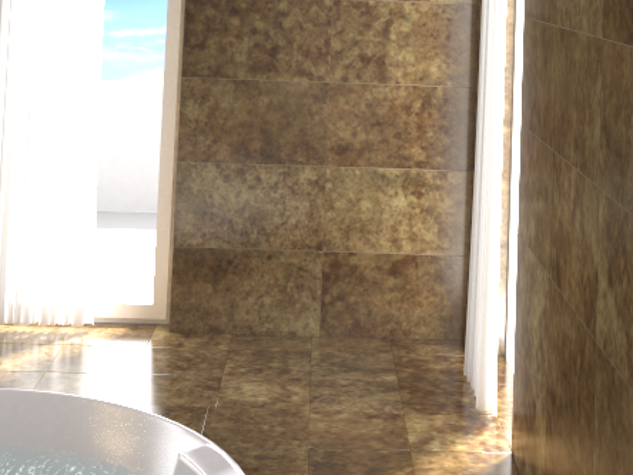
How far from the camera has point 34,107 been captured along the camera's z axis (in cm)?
533

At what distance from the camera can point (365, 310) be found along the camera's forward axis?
5550mm

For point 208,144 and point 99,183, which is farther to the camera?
point 99,183

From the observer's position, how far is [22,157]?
537 centimetres

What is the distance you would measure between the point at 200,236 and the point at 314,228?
0.49 m

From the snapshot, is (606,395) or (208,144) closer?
(606,395)

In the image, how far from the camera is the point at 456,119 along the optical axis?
212 inches

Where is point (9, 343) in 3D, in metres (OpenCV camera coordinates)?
(-1.24, 0.40, 5.38)

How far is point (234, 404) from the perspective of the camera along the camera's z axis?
477cm

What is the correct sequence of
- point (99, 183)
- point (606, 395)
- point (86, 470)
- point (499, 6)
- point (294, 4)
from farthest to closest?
point (99, 183) > point (294, 4) > point (499, 6) > point (86, 470) > point (606, 395)

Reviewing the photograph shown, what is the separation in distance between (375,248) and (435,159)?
0.46 m

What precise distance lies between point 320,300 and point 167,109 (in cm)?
104

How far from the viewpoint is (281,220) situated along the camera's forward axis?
547 centimetres

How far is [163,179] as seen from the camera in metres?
5.54

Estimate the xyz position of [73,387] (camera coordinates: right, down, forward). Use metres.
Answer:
(-0.89, 0.52, 4.89)

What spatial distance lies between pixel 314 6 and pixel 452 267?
1.26 meters

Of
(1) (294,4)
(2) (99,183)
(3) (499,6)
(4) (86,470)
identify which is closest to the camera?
(4) (86,470)

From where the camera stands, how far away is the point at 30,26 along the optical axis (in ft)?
17.3

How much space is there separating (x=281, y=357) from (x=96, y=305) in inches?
35.6

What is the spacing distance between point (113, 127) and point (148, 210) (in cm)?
57

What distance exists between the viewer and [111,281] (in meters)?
6.45

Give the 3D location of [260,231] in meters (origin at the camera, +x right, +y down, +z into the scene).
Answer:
(-0.24, -0.03, 5.48)
